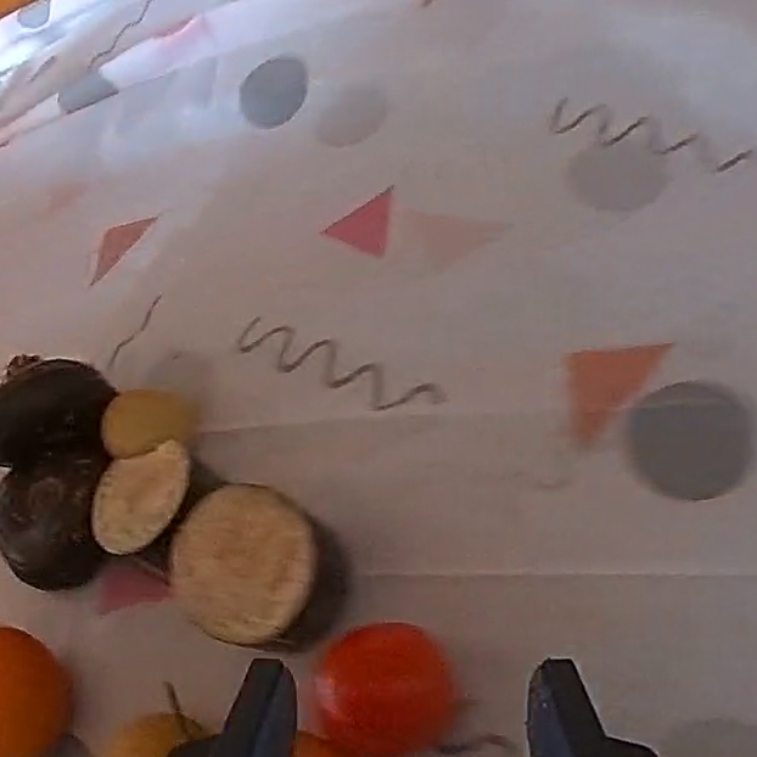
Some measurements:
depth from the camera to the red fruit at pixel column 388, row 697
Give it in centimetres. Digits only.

14.1

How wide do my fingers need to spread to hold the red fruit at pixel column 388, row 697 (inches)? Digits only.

1.1

